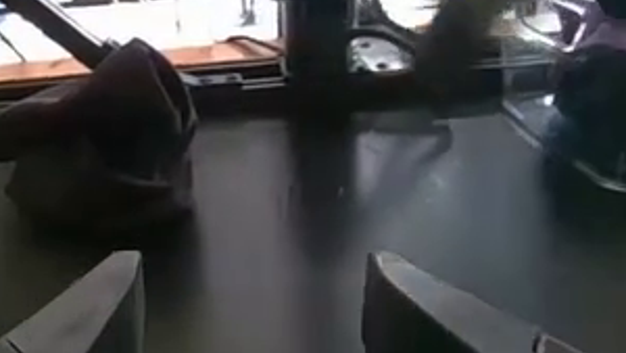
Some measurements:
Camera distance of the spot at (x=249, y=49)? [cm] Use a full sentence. The spot at (x=249, y=49) is at a depth of 60.2 cm.
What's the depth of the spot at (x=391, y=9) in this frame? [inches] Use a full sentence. The spot at (x=391, y=9) lies at roughly 21.6 in from the camera.
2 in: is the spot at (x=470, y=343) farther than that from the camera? yep
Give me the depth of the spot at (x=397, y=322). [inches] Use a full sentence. In this image, the depth of the spot at (x=397, y=322) is roughly 3.6 in.
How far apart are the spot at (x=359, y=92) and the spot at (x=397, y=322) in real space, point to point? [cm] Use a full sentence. The spot at (x=359, y=92) and the spot at (x=397, y=322) are 43.9 cm apart.
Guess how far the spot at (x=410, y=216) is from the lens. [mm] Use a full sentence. In camera coordinates, the spot at (x=410, y=216) has a depth of 387 mm.
